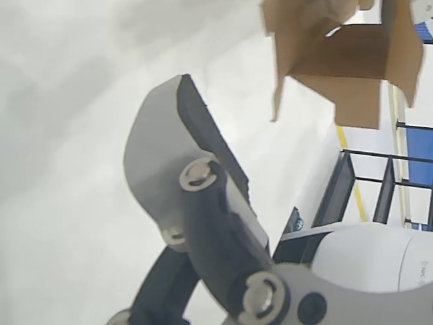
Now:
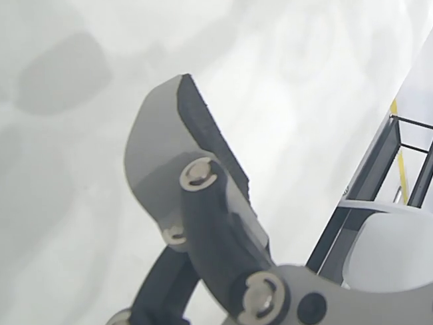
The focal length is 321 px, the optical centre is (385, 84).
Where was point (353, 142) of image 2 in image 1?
[295, 157]
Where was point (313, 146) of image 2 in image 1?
[255, 158]
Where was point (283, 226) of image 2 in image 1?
hidden
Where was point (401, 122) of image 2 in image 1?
[352, 155]
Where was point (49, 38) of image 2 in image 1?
[33, 51]
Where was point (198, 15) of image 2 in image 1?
[143, 37]
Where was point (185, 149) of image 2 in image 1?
on the gripper
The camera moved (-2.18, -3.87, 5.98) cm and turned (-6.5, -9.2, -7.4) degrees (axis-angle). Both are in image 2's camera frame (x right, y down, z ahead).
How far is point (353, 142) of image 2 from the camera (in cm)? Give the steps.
In image 1: (295, 157)
Lens distortion: small
Corrected for the turn = (295, 157) rotated by (6.5, 9.2, 7.4) degrees = (344, 110)
Disparity in y = 110 - 142 = -32 px
Pixels from centre = 110 - 84 = 26 px
Depth = (focal length * move down - pixels from centre * move ahead) / disparity = (321 * (-3.87) - 26 * 5.98) / (-32) = (-1242.27 - 155.48) / (-32) = -1397.75 / (-32) = 43.7 cm
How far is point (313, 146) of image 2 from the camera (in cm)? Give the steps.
In image 1: (255, 158)
Lens distortion: small
Corrected for the turn = (255, 158) rotated by (6.5, 9.2, 7.4) degrees = (308, 105)
Disparity in y = 105 - 146 = -41 px
Pixels from centre = 105 - 84 = 21 px
Depth = (focal length * move down - pixels from centre * move ahead) / disparity = (321 * (-3.87) - 21 * 5.98) / (-41) = (-1242.27 - 125.58) / (-41) = -1367.85 / (-41) = 33.4 cm
